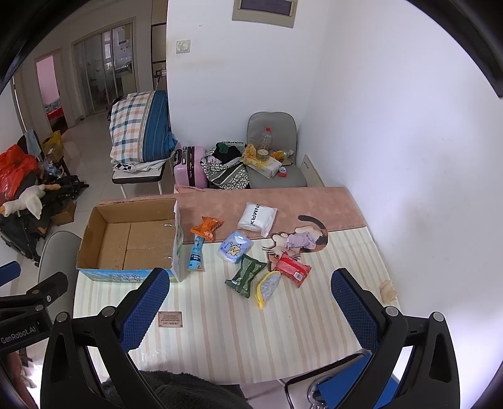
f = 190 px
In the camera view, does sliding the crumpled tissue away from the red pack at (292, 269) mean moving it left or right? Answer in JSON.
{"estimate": "right"}

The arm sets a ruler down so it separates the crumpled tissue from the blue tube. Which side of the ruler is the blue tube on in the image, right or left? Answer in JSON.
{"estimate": "left"}

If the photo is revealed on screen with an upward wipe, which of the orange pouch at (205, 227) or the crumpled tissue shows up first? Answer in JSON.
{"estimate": "the crumpled tissue"}

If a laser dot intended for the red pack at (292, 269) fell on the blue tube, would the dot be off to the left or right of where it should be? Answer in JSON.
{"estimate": "left"}

